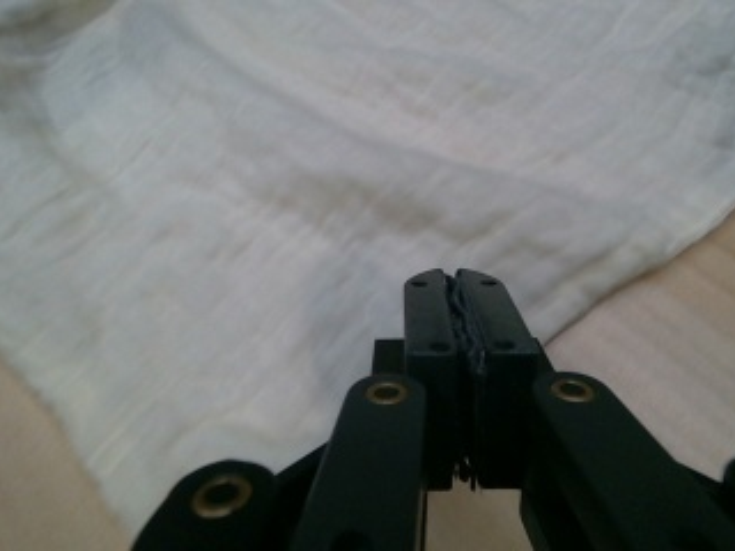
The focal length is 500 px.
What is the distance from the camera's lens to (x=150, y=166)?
169 mm

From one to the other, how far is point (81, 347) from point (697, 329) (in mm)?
166

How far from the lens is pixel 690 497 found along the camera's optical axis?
0.05 meters

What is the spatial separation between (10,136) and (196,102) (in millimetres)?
65

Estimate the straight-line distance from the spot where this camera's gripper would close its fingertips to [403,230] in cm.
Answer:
4.2

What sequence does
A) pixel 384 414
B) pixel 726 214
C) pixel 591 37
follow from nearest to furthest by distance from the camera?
pixel 384 414, pixel 726 214, pixel 591 37

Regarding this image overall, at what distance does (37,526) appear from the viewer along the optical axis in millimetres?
123

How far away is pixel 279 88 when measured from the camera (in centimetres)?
17.9

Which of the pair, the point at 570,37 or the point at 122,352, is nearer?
the point at 122,352

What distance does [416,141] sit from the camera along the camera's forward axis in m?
0.16

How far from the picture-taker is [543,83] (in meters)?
0.17

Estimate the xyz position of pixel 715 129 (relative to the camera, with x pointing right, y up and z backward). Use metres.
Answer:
(0.112, 0.047, -0.151)

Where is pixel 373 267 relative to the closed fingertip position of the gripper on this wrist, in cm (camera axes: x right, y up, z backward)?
(-1.6, 0.9, -3.2)

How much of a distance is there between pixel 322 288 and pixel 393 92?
77 millimetres

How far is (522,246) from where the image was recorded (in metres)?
0.14

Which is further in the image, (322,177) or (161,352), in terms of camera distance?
(322,177)

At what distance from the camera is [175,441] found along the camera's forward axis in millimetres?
128

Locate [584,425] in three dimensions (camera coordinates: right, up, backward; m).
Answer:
(0.027, -0.019, -0.060)

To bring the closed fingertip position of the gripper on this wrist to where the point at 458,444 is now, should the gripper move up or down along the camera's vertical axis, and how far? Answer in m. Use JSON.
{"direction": "down", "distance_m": 0.020}

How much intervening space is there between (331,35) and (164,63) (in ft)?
0.21

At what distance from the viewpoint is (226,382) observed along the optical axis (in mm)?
133

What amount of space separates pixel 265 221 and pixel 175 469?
0.07 metres

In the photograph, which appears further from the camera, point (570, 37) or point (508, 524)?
point (570, 37)

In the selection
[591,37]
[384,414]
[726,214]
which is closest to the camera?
[384,414]

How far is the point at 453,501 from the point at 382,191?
0.294 feet

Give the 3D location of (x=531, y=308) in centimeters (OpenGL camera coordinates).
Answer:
(4.5, -0.9, -13.2)

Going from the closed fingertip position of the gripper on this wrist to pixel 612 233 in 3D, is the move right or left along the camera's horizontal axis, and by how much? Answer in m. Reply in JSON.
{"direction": "right", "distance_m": 0.053}
